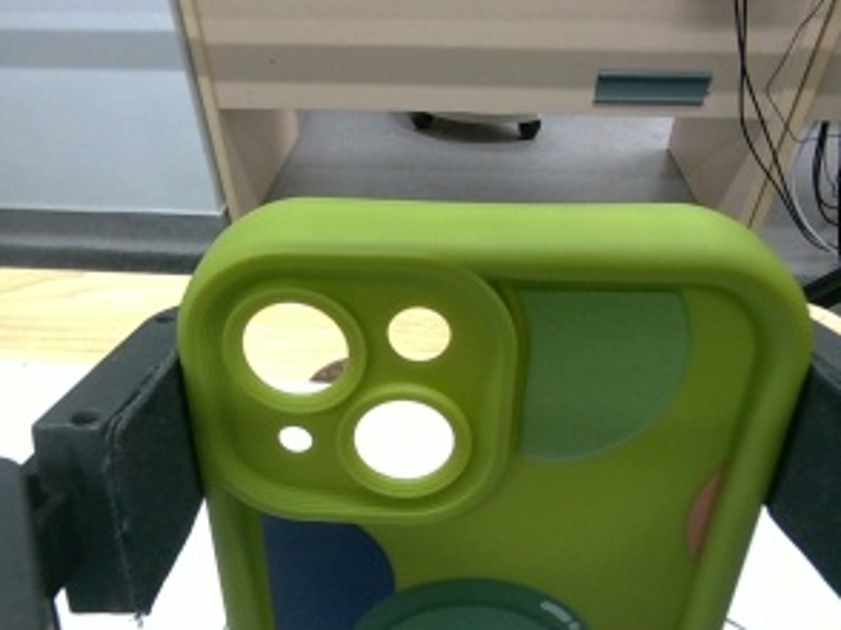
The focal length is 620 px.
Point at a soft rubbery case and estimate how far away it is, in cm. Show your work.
Position in the image: (593, 393)
Edges: (193, 419), (788, 419)
Apparent span = 788 - 193 = 595 px
Physical span ≈ 7.5 cm
Distance from the camera = focal length × physical span / apparent span = 620 × 7.5 / 595 = 7.8 cm
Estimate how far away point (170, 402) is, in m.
0.08
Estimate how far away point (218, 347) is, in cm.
7.8
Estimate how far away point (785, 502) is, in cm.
8.1
